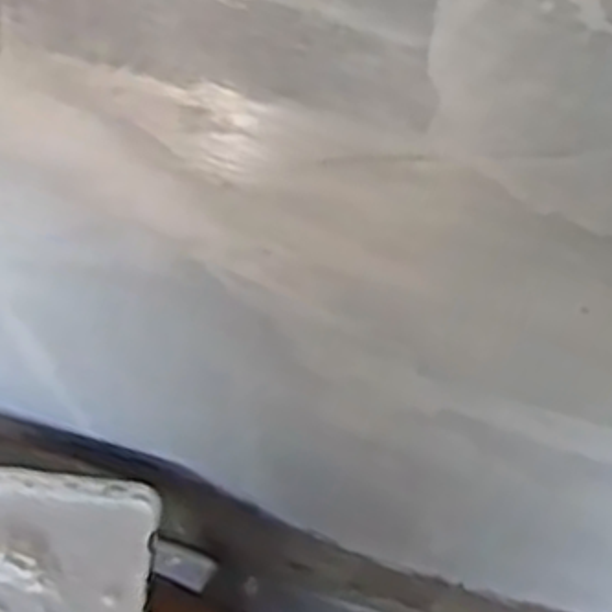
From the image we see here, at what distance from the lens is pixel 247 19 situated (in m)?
0.403

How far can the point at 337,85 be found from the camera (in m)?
0.425

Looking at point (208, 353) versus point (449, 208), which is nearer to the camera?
point (449, 208)

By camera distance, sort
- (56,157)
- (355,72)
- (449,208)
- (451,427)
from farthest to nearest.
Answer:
(451,427), (56,157), (449,208), (355,72)

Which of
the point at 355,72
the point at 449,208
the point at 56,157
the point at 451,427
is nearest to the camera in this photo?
the point at 355,72

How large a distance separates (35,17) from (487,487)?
47.7 centimetres

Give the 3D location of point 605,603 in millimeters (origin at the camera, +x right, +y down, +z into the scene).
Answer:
(251, 249, 1061)

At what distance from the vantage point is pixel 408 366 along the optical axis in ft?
2.097

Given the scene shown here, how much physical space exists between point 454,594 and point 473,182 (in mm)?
848

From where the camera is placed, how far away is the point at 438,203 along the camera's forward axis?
48.2 cm

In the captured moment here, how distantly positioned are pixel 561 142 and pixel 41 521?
727mm

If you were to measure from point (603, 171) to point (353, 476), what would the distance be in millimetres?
515

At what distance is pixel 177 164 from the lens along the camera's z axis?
1.672 feet

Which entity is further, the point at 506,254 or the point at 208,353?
the point at 208,353

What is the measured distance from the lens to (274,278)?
1.948ft

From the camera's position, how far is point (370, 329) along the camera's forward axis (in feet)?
2.006

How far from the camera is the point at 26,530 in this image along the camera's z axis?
1.032m

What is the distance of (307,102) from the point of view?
440mm

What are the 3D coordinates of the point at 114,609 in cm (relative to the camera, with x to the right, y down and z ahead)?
(-15.4, 24.4, 102.0)

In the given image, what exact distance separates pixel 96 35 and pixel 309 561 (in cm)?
85.0

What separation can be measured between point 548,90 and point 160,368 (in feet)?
1.539

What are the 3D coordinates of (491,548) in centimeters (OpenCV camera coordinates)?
(14.4, 18.8, 98.6)

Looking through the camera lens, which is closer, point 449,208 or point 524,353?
point 449,208
